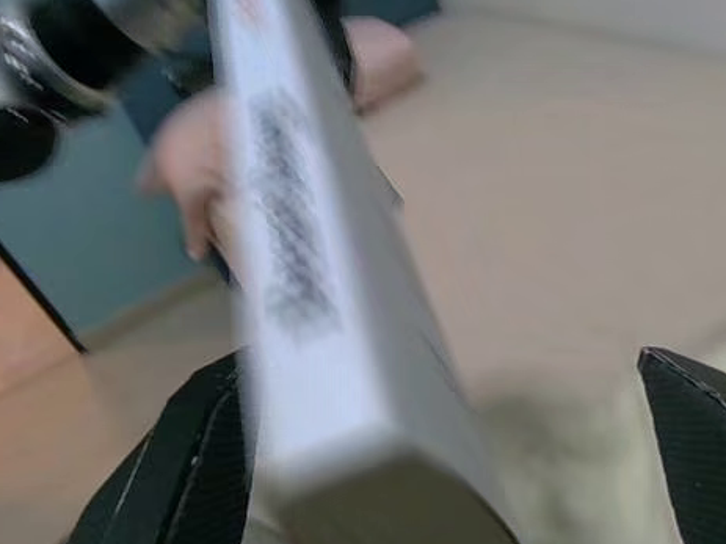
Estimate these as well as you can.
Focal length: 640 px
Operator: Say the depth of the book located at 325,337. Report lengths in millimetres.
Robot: around 80 millimetres
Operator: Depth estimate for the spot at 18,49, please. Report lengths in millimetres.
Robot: around 327 millimetres
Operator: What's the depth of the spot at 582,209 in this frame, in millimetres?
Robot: around 813 millimetres
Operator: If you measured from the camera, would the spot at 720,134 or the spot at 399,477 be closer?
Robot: the spot at 399,477
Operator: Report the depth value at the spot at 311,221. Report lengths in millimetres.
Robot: around 88 millimetres
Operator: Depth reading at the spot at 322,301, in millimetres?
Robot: around 82 millimetres
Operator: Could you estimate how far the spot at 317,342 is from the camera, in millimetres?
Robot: around 80 millimetres
